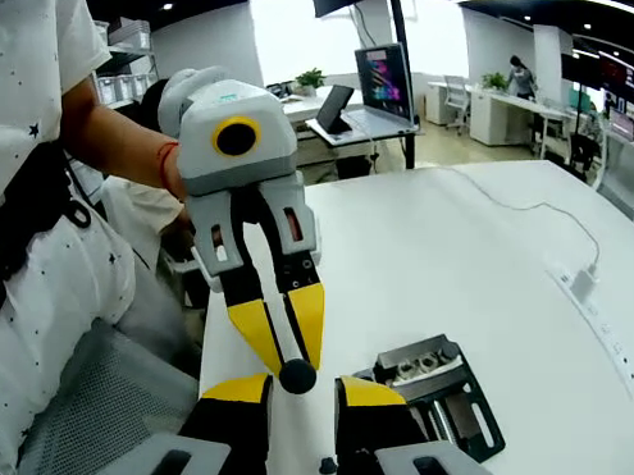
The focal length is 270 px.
What distance separates the stopper seen at (297, 374) from the camera? Use centimeters. A rough figure will do. Answer: 12 centimetres
Which is nearest the camera out of the surface at (488, 159) and the surface at (460, 305)? Answer: the surface at (460, 305)
Which of the surface at (364, 105) and the surface at (113, 329) is the camera farther from? Answer: the surface at (364, 105)
Between the surface at (460, 74) and the surface at (156, 354), which is nearer the lens? Answer: the surface at (156, 354)
what is distance of the surface at (387, 343) to the camera
Use centimeters. A rough figure will do. Answer: 30 centimetres
